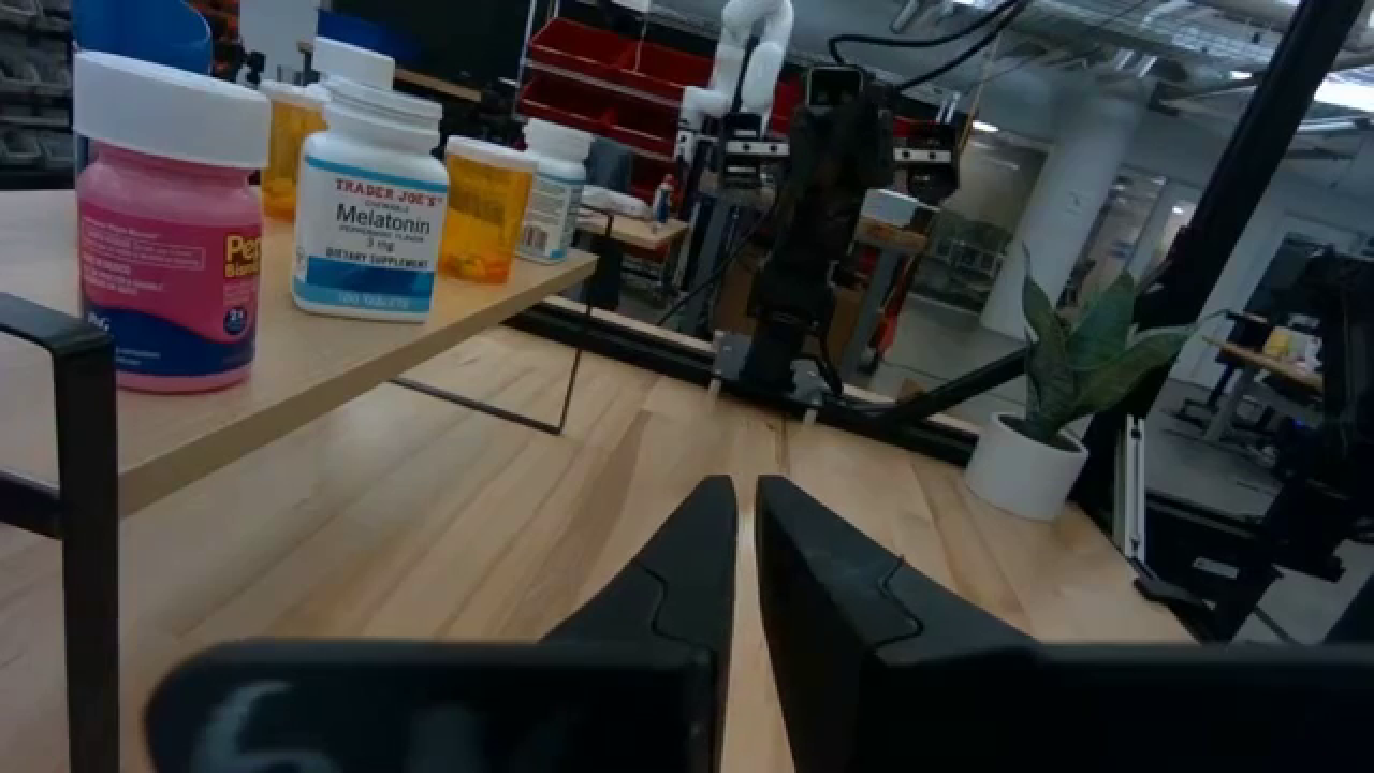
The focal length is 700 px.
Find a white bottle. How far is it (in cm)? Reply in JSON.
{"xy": [374, 181], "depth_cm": 24.0}
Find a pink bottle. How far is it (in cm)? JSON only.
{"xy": [174, 125], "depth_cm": 16.0}
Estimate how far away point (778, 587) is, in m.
0.091
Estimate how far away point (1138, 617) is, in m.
0.539
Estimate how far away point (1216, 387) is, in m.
4.819
